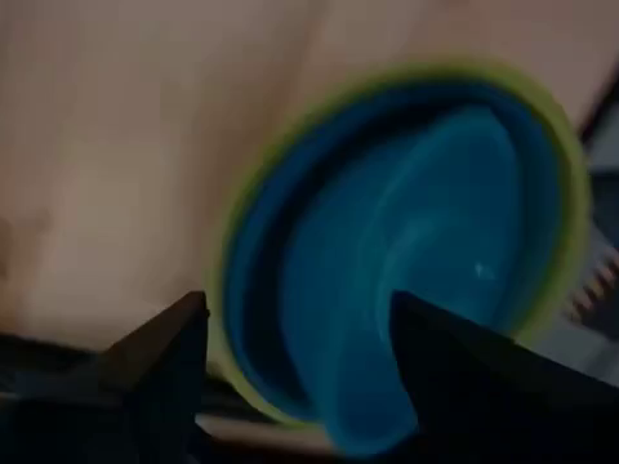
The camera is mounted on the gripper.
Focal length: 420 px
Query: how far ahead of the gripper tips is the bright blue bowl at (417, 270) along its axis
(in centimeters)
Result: 7.8 cm
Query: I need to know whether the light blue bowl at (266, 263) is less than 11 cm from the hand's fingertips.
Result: yes
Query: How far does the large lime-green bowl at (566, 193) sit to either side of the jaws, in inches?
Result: 5.1 in to the right
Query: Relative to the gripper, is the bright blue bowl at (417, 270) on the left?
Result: no
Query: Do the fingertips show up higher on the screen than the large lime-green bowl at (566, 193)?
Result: no
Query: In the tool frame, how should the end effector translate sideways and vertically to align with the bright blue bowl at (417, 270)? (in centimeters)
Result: 5.8 cm to the right / 2.4 cm down
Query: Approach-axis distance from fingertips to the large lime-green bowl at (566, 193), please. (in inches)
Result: 3.6 in
